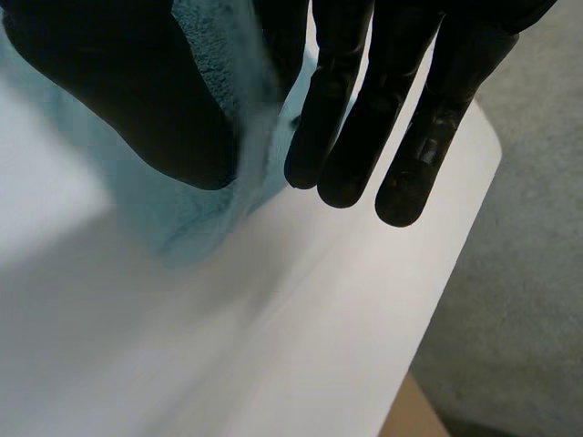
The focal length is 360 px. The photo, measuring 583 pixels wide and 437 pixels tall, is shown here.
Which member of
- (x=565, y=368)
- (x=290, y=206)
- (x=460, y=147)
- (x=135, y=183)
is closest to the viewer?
(x=135, y=183)

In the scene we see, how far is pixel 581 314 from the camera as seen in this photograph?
0.737 metres

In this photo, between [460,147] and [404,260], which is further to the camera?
[460,147]

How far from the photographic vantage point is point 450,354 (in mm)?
1026

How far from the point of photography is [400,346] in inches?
13.02

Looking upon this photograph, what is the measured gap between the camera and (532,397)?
0.928 m

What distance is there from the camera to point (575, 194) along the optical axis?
63.0 cm

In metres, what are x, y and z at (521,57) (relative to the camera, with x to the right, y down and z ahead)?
(0.378, -0.256, 0.576)

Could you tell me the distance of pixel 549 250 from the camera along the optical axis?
70.7 cm

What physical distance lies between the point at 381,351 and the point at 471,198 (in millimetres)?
301

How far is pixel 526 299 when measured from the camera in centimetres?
79.2

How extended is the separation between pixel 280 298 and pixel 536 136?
602 millimetres

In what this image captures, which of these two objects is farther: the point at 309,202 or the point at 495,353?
the point at 495,353

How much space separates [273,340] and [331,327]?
0.055 m

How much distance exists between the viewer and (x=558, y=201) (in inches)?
25.66

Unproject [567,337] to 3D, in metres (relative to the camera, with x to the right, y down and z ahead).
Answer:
(0.614, 0.268, 0.781)

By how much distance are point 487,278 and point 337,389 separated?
0.688 meters

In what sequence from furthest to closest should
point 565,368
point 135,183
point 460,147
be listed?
point 565,368 > point 460,147 > point 135,183

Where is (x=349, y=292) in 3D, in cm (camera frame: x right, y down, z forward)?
(5.2, 6.5, 30.4)

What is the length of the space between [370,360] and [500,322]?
2.403ft

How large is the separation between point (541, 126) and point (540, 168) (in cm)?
8.0

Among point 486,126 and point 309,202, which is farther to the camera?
point 486,126

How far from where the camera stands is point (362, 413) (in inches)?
11.27
